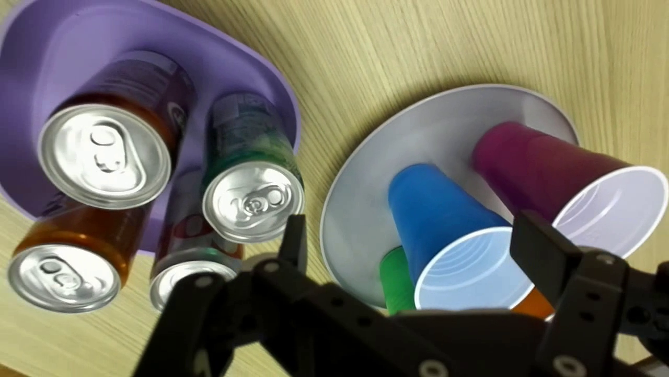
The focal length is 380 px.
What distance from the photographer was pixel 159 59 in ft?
0.791

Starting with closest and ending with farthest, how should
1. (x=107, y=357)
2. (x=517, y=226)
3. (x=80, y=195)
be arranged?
(x=517, y=226)
(x=80, y=195)
(x=107, y=357)

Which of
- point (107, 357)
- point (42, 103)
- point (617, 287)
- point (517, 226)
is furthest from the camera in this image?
point (107, 357)

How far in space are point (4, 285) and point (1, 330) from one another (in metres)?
0.064

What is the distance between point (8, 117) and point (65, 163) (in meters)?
0.132

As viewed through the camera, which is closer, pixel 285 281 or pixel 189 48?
pixel 285 281

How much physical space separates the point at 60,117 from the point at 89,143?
15 mm

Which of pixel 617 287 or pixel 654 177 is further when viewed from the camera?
pixel 654 177

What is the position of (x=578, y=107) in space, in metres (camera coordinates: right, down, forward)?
(0.216, -0.073, 0.344)

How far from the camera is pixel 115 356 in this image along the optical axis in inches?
16.26

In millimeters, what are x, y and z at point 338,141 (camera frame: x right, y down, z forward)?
(1, -40, 319)

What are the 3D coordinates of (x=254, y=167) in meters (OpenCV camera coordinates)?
(-0.043, -0.011, 0.198)

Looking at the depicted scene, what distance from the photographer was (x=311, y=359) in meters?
0.102

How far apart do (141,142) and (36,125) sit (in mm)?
152

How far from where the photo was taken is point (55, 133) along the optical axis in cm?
16.9

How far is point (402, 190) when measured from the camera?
0.323 metres

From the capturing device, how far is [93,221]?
211 mm

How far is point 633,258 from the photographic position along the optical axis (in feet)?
1.600

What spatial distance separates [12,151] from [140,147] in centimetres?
15.9

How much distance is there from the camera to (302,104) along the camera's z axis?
0.972ft

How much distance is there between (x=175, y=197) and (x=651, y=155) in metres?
0.455

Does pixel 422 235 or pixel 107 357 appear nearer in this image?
pixel 422 235

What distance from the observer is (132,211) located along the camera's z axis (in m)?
0.238
